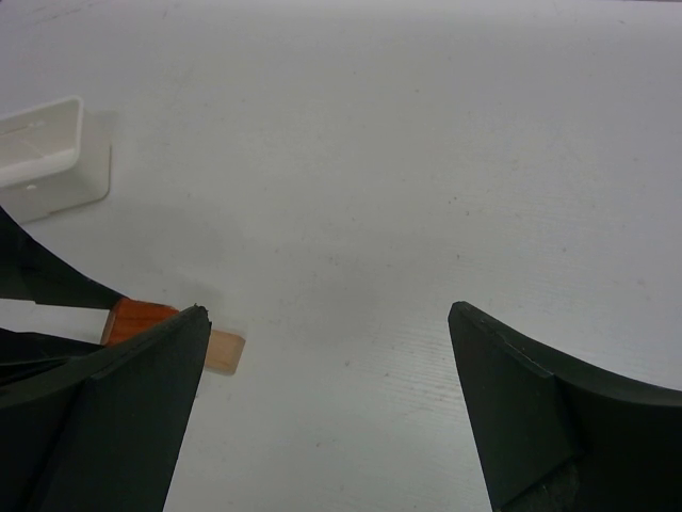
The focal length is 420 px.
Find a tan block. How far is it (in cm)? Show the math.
Location: (226, 350)
Endpoints: (219, 374), (228, 333)
Span in pixels = sqrt((228 - 219)^2 + (374 - 333)^2) = 42 px
Actual span ≈ 3.4 cm
Depth = focal length * actual span / span in pixels = 420 * 3.4 / 42 = 34.0 cm
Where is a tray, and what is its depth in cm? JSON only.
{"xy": [43, 160], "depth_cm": 47.4}
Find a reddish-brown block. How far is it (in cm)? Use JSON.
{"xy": [139, 317], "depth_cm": 27.1}
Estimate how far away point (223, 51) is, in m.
0.516
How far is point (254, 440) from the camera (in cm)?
32.1
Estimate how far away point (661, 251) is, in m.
0.339
